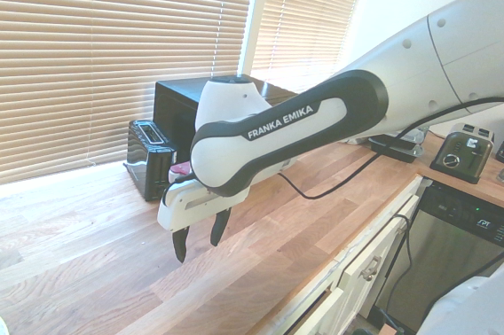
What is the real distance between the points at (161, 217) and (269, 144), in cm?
26.5
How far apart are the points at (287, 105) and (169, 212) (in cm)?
28.1
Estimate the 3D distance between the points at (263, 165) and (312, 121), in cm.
7.8
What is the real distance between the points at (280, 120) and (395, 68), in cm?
12.1
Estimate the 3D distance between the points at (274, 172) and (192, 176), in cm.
14.9
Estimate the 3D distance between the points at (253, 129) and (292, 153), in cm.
5.2
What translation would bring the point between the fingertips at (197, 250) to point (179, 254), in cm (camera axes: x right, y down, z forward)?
-3.0, -0.3, -4.2
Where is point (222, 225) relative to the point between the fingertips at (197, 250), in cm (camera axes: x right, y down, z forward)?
4.9, -4.8, 0.4
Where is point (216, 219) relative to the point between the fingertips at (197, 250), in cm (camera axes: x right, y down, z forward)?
3.8, -6.0, 0.3
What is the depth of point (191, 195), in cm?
57.9
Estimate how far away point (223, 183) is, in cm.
44.1
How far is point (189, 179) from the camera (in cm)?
57.9
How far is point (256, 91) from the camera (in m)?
0.540
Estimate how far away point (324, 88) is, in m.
0.360
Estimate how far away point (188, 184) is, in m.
0.585
